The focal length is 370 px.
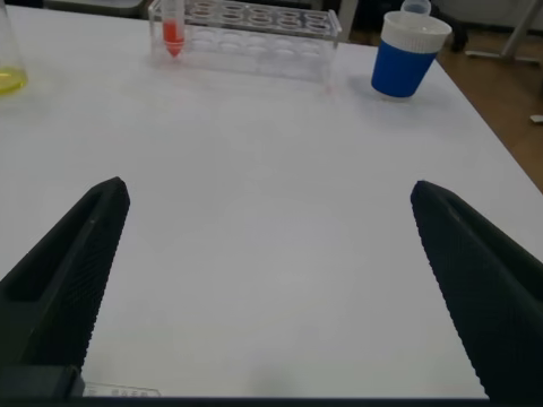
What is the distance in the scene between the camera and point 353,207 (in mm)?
337

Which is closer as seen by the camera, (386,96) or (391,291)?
(391,291)

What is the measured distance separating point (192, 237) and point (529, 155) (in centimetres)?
209.6

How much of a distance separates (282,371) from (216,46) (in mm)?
429

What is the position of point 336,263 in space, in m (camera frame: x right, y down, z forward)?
(0.049, 0.047, 0.287)

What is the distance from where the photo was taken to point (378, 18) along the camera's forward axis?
2950mm

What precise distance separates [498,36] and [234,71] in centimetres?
365.3

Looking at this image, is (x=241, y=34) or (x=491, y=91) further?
(x=491, y=91)

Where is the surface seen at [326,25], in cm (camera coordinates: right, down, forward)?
(7.2, -23.6, 49.4)

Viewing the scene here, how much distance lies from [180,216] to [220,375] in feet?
0.437

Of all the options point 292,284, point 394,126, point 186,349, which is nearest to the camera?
point 186,349

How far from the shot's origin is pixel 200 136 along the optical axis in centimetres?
38.6

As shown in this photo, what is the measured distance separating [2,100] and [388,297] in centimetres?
44.1

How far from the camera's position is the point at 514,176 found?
1.338ft

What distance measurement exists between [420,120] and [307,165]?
0.190 m

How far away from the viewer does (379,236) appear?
315mm

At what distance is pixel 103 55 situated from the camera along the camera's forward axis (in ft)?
1.612

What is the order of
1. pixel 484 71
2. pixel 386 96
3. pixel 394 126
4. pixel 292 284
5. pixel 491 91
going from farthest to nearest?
pixel 484 71 → pixel 491 91 → pixel 386 96 → pixel 394 126 → pixel 292 284

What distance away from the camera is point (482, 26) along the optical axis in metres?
3.374

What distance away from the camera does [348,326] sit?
251mm

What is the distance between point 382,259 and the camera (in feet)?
0.978

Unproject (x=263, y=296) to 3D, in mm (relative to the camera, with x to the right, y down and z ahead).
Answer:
(-6, 65, 256)
